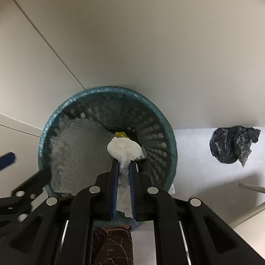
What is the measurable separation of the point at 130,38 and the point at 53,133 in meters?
0.242

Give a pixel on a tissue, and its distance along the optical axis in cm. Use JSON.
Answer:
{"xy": [124, 150], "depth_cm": 11.6}

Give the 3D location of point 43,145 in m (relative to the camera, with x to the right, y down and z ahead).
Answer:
(-0.187, 0.028, 0.247)

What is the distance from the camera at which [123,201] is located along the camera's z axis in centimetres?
13.4

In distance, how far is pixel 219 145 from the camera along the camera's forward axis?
0.652 m

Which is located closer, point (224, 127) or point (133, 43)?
point (133, 43)

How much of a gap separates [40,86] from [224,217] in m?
1.108

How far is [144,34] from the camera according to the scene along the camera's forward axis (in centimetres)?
13.8

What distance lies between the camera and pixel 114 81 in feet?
0.820

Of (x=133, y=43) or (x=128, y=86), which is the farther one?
(x=128, y=86)

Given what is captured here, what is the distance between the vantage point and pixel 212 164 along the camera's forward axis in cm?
70.0

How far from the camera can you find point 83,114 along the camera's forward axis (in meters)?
0.316

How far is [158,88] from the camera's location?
0.278m

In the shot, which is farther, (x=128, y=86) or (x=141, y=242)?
(x=141, y=242)

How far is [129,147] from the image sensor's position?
121mm

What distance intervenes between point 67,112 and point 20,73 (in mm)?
137

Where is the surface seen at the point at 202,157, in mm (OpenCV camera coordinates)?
(409, 143, 714)

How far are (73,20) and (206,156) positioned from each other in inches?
32.62
